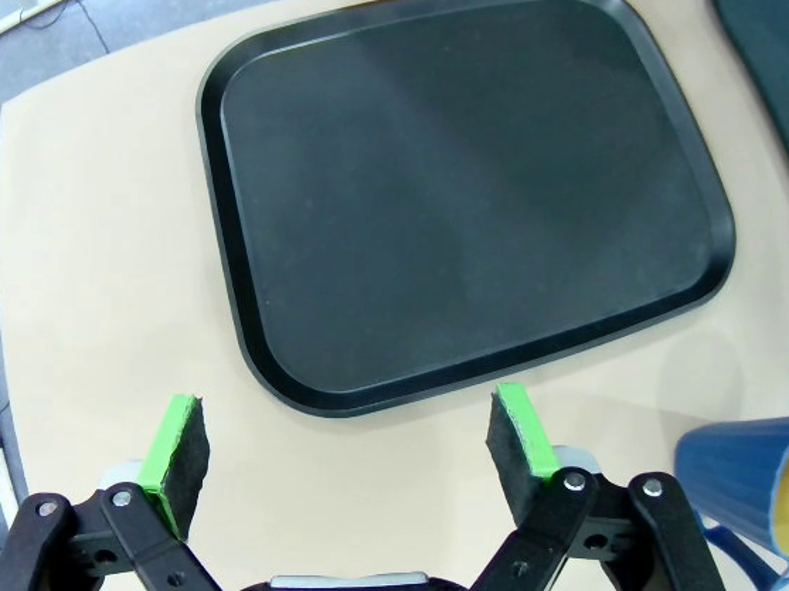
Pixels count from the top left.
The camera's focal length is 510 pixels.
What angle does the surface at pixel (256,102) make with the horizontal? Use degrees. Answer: About 0°.
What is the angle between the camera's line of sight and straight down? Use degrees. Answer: About 8°.
